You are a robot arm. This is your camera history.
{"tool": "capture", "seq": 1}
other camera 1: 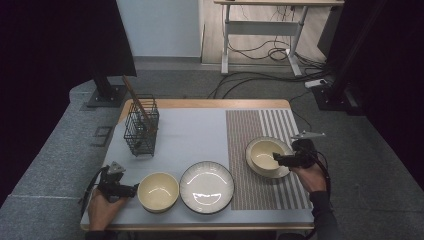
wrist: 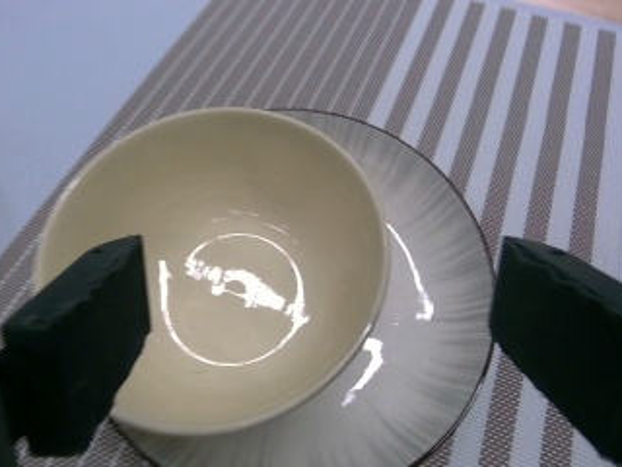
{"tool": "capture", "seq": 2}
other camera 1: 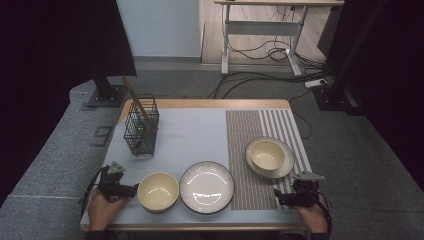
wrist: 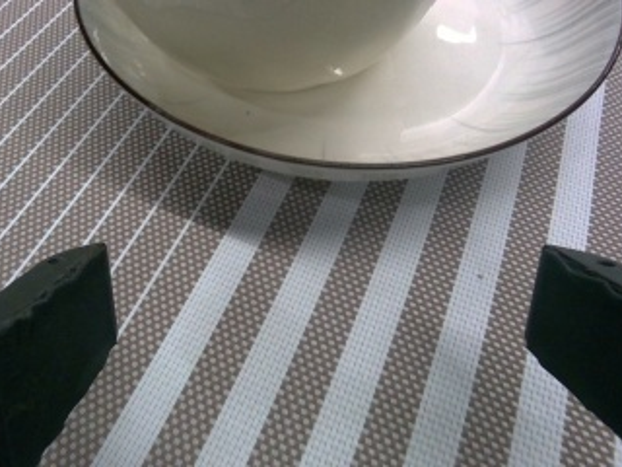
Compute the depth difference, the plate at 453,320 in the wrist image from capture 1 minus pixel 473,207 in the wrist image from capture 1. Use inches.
around -1.9 inches
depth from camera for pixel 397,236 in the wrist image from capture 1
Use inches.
around 8.6 inches
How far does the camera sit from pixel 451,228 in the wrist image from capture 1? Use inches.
around 8.0 inches
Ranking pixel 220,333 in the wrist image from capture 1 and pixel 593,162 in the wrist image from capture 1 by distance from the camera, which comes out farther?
pixel 593,162 in the wrist image from capture 1
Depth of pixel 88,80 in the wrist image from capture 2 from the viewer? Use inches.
around 6.1 inches
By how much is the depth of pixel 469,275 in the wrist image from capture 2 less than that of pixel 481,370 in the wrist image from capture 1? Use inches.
1.6 inches
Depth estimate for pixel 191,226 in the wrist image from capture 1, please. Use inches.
around 7.9 inches
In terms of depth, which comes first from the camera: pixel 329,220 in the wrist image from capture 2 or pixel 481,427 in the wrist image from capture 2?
pixel 481,427 in the wrist image from capture 2
